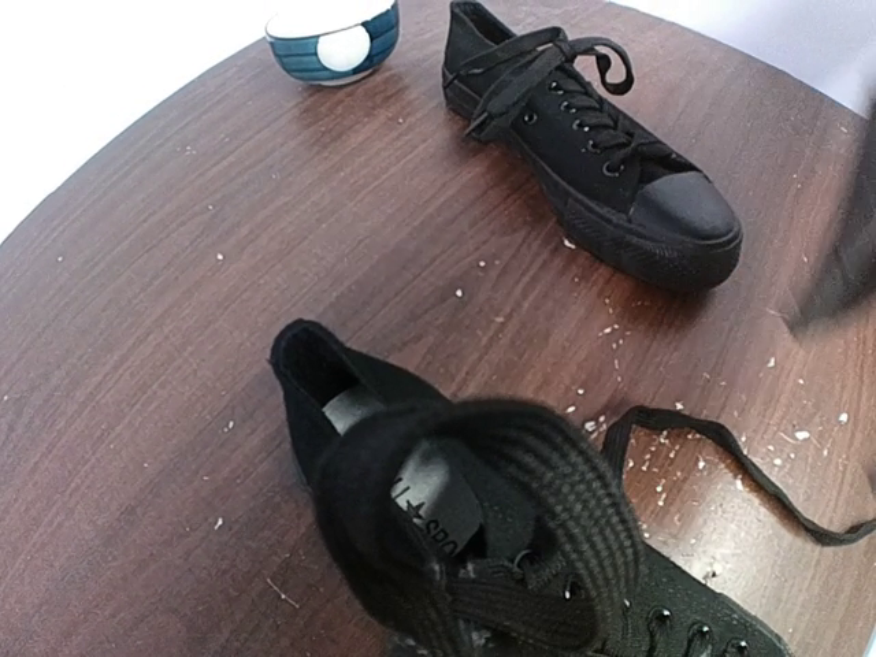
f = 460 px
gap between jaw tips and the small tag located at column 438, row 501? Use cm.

Approximately 6.0 cm.

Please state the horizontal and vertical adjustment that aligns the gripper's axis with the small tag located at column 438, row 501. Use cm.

Left: 0.6 cm / down: 2.6 cm.

